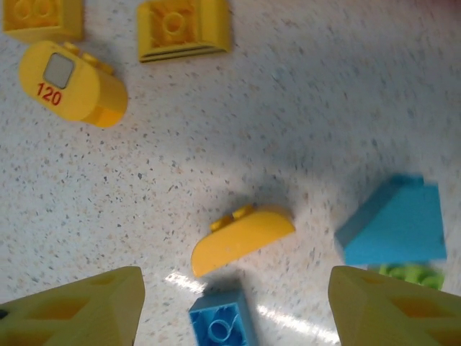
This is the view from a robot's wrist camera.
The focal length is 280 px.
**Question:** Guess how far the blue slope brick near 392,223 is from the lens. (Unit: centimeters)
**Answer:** 14.0 centimeters

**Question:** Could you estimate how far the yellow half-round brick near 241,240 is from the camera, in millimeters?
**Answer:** 155 millimeters

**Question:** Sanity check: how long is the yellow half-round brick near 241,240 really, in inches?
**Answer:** 2.3 inches

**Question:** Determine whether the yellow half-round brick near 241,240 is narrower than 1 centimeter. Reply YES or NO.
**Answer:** NO

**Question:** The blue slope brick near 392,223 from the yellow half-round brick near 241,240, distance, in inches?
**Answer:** 3.0 inches

